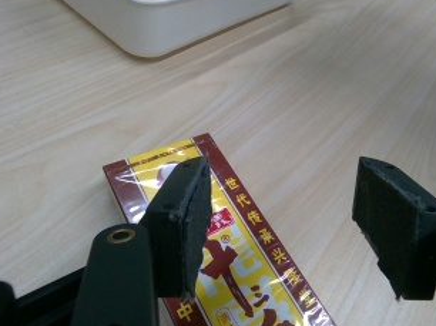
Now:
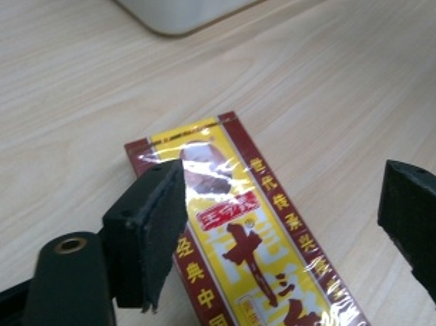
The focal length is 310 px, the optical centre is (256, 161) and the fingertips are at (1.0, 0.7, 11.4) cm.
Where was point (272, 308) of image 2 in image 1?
[248, 318]
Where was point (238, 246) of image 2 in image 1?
[215, 261]
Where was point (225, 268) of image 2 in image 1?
[203, 282]
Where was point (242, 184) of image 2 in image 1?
[218, 202]
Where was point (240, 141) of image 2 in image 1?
[214, 161]
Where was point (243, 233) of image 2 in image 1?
[219, 248]
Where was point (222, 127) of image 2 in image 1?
[197, 148]
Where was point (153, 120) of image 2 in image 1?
[129, 142]
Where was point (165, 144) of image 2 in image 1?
[143, 165]
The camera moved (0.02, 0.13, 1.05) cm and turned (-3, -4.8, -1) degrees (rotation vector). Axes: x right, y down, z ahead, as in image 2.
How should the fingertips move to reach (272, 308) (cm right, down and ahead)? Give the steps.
Same point in image 1: (248, 318)
Lens distortion: small, but the point shifts too little to triangulate reliably
Estimated depth ≈ 12.0 cm
Right of the camera = (x - centre x) × depth / focal length = (272 - 256) × 12.0 / 310 = 0.6 cm
Down from the camera = (y - centre y) × depth / focal length = (308 - 161) × 12.0 / 310 = 5.7 cm
Offset = (right, down, depth) - fingertips = (0.6, 5.7, 12.0) - (1.0, 0.7, 11.4) = (-0.4, 5.0, 0.6) cm
Would the fingertips close on that exact spot? no
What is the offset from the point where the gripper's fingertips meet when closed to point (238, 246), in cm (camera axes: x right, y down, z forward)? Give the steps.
Same point in image 1: (215, 261)
Lens distortion: small
Corrected for the turn = (215, 261) rotated by (3, 4.8, 1) degrees = (240, 242)
Shift in y = 242 - 246 = -4 px, too small to triangulate
Estimated depth ≈ 13.0 cm
Right of the camera = (x - centre x) × depth / focal length = (238 - 256) × 13.0 / 310 = -0.8 cm
Down from the camera = (y - centre y) × depth / focal length = (246 - 161) × 13.0 / 310 = 3.6 cm
Offset = (right, down, depth) - fingertips = (-0.8, 3.6, 13.0) - (1.0, 0.7, 11.4) = (-1.8, 2.9, 1.6) cm
Would the fingertips close on that exact spot? no
